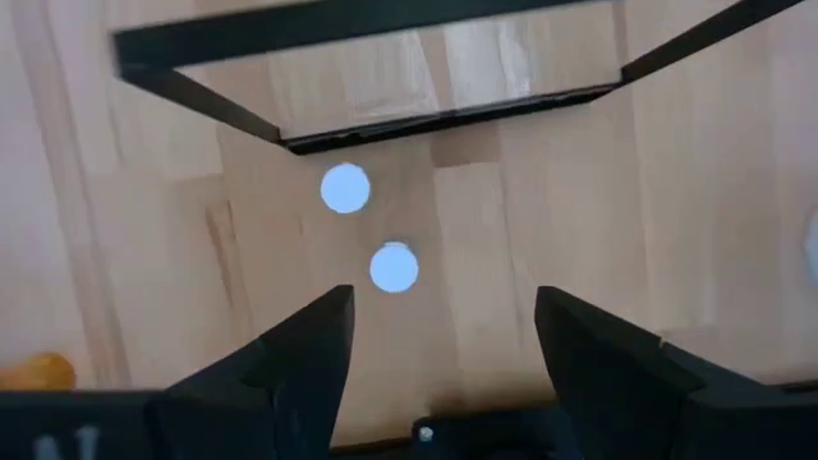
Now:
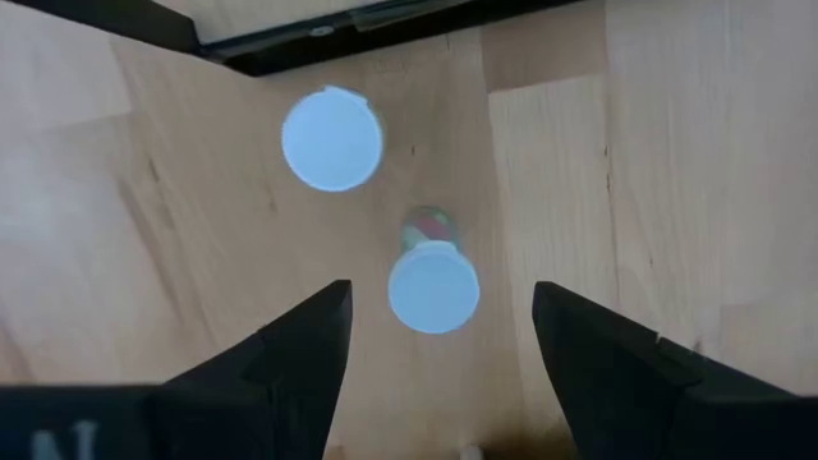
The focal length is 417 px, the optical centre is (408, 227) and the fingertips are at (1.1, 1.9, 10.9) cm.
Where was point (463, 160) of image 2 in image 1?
[418, 207]
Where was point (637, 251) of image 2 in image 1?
[525, 263]
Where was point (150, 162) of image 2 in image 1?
[228, 205]
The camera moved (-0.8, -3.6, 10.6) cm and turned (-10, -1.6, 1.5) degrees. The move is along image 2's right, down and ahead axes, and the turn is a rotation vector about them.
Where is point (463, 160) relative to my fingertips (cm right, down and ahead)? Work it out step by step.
In image 1: (418, 207)
Lens distortion: small
Corrected for the turn = (418, 207) rotated by (10, 1.6, -1.5) degrees = (429, 132)
Parallax in x = 429 - 463 = -34 px
Pixels from centre = 429 - 408 = 21 px
Depth = (focal length * move right - pixels from centre * move ahead) / parallax = (417 * (-0.8) - 21 * 10.6) / (-34) = (-333.6 - 222.6) / (-34) = -556.2 / (-34) = 16.4 cm
Right of the camera = (x - centre x) * depth / focal length = (463 - 408) * 16.4 / 417 = 2.2 cm
Down from the camera = (y - centre y) * depth / focal length = (160 - 227) * 16.4 / 417 = -2.6 cm
From the fingertips = (right, down, depth) - fingertips = (2.2, -2.6, 16.4) - (1.1, 1.9, 10.9) = (1.1, -4.5, 5.5) cm
Between the fingers? no
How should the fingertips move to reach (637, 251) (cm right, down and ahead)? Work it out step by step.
In image 1: (525, 263)
Lens distortion: small
Corrected for the turn = (525, 263) rotated by (10, 1.6, -1.5) degrees = (538, 187)
Parallax in x = 538 - 637 = -99 px
Pixels from centre = 538 - 408 = 130 px
Depth = (focal length * move right - pixels from centre * move ahead) / parallax = (417 * (-0.8) - 130 * 10.6) / (-99) = (-333.6 - 1378) / (-99) = -1711.6 / (-99) = 17.3 cm
Right of the camera = (x - centre x) * depth / focal length = (637 - 408) * 17.3 / 417 = 9.5 cm
Down from the camera = (y - centre y) * depth / focal length = (251 - 227) * 17.3 / 417 = 1.0 cm
From the fingertips = (right, down, depth) - fingertips = (9.5, 1.0, 17.3) - (1.1, 1.9, 10.9) = (8.4, -0.9, 6.4) cm
Between the fingers? no
